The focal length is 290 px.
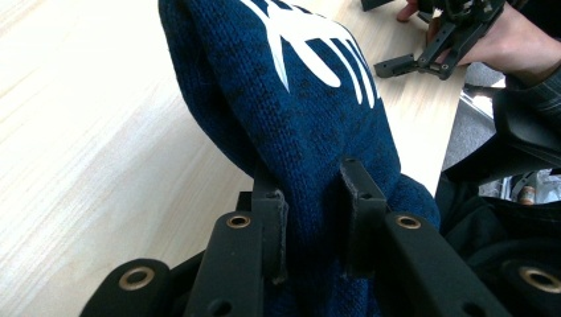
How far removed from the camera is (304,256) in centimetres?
8.9

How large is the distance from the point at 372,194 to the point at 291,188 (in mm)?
23

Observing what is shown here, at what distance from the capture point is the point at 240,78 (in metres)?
0.083

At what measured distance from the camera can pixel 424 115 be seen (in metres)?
0.333

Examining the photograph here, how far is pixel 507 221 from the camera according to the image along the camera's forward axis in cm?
42.5

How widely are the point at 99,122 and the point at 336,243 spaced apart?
21.5 cm

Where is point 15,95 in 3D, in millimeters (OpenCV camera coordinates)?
(-197, -47, 212)

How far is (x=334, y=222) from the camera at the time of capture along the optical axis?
0.304ft

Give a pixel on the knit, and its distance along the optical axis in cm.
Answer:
(311, 124), 10.1 cm

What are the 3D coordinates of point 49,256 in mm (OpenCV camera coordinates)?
(-156, 66, 192)

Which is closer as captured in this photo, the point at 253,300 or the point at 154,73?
the point at 253,300

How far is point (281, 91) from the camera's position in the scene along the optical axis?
3.45 inches

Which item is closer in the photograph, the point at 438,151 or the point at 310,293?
the point at 310,293

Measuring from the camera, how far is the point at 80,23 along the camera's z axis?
24.2 cm

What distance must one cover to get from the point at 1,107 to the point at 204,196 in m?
0.158

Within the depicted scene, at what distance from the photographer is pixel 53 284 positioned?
189 millimetres

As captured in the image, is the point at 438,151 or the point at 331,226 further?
the point at 438,151

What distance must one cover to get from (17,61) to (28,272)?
0.517 ft
